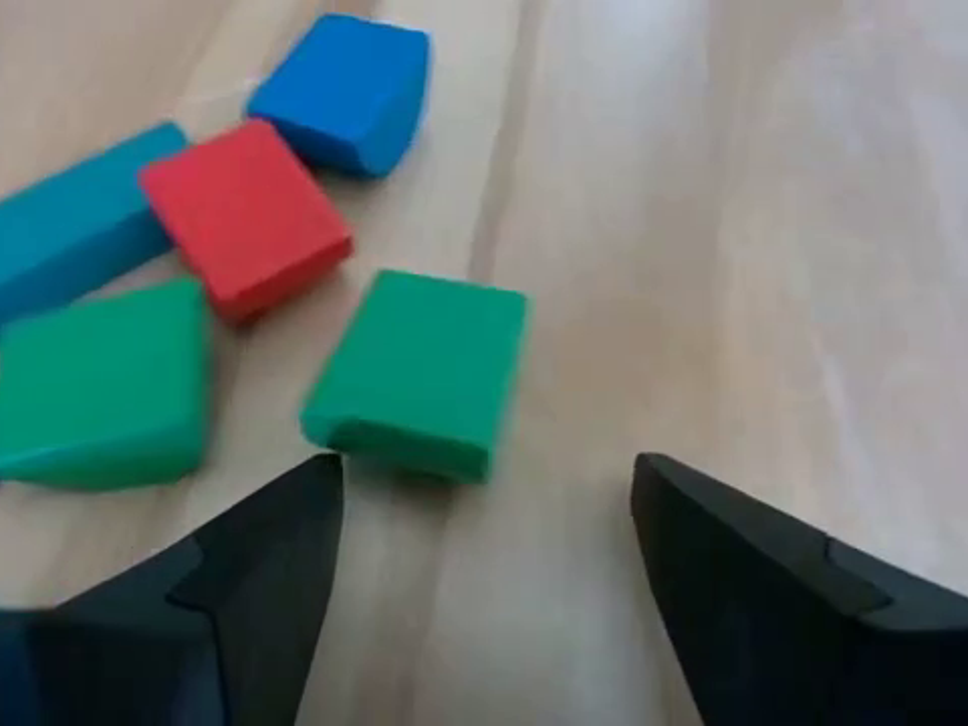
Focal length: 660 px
If a robot used the red cube located at (255, 224)'s position as its estimate of where the green block located at (408, 402) is, which way would that estimate be off in the image, right or left?
Answer: left
Is it accurate to tell a viewer of this photo that the green block located at (408, 402) sits on the left side of the red cube located at (255, 224)?
Answer: no
Scrolling through this picture from its lower end, which of the red cube located at (255, 224) or the small blue block located at (339, 97) do you come across first?
Answer: the red cube
